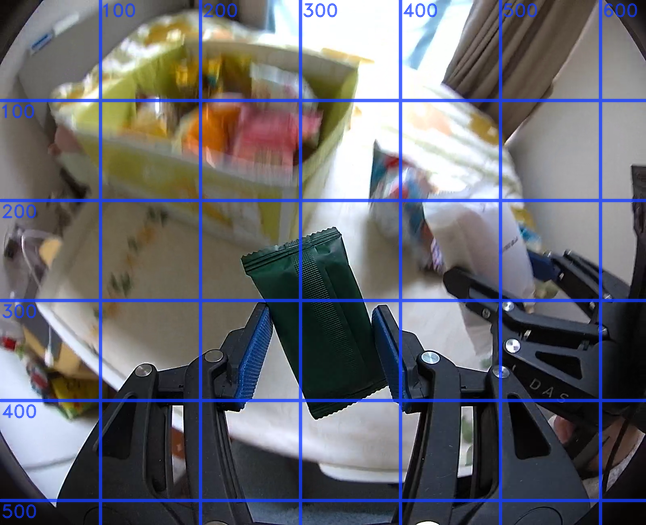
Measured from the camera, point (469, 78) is 91.3cm away.
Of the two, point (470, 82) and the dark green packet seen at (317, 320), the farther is point (470, 82).
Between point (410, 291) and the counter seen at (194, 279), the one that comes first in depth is the counter seen at (194, 279).
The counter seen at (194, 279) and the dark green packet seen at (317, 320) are 18.7cm apart.
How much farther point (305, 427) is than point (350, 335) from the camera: 8.6cm.
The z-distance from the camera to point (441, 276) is 29.8cm.
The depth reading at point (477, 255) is 12.8cm.
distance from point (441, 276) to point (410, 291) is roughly 5.4cm
